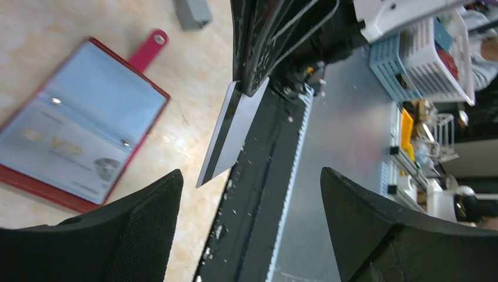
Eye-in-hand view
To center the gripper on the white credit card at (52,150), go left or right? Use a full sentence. Measured against the claw, the white credit card at (52,150) lies left.
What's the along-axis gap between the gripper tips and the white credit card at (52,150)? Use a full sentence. Projected onto the approach axis, the distance from the fingertips to the white credit card at (52,150) comes to 57mm.
